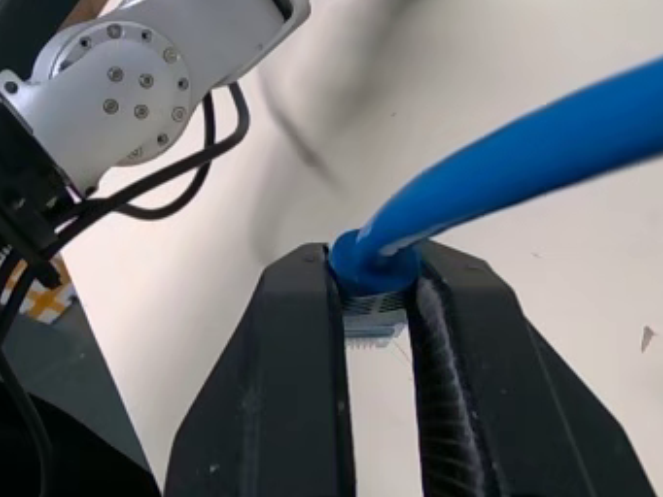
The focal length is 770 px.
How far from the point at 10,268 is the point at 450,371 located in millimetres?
246

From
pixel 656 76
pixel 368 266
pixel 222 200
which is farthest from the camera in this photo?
pixel 222 200

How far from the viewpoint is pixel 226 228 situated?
376 mm

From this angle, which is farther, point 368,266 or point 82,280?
point 82,280

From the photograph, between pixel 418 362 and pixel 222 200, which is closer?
pixel 418 362

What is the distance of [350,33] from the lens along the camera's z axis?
0.363m

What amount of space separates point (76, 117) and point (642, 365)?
19.8cm

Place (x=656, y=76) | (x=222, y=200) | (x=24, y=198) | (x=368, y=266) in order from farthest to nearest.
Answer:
(x=222, y=200) → (x=24, y=198) → (x=368, y=266) → (x=656, y=76)

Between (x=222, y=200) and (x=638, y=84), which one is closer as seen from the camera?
(x=638, y=84)

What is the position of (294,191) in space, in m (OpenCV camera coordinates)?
(-0.017, -0.026, 0.348)

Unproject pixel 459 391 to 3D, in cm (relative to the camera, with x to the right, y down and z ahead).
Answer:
(1.1, 1.2, 6.9)

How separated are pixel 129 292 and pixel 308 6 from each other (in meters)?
0.194

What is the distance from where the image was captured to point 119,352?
40.0cm

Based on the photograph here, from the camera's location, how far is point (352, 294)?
0.296ft

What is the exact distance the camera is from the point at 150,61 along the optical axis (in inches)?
10.87

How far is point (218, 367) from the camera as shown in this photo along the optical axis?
7.3 centimetres

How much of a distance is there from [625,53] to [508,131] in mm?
210

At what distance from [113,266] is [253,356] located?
1.289 ft

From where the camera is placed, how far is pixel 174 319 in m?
0.375

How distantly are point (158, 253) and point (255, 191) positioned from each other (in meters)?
0.077

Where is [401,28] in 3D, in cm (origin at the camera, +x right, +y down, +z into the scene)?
(3.1, -9.8, 33.7)

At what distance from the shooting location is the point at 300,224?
0.335 meters

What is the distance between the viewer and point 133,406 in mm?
373
